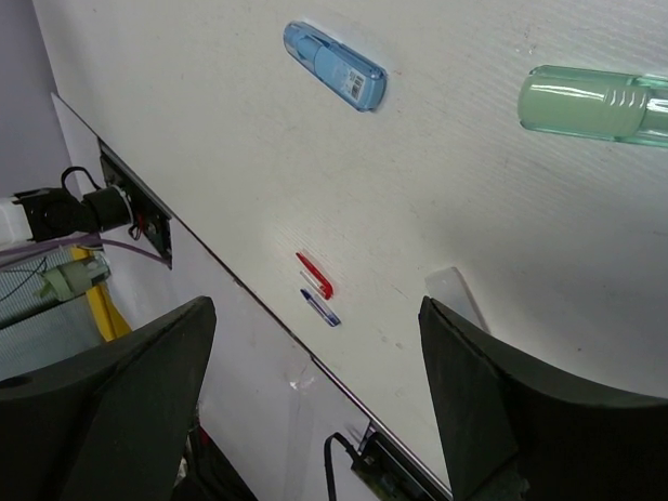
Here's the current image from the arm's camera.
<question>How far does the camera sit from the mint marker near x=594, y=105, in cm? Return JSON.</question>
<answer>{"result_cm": 17.0}</answer>
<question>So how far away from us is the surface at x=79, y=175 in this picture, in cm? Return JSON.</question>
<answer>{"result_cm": 86.6}</answer>
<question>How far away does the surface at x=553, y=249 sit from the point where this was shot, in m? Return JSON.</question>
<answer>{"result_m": 0.217}</answer>
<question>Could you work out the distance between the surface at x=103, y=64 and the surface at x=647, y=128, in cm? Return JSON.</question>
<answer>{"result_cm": 61.5}</answer>
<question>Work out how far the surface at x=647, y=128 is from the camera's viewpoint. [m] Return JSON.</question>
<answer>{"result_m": 0.162}</answer>
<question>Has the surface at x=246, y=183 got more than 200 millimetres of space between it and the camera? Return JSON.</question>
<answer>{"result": true}</answer>
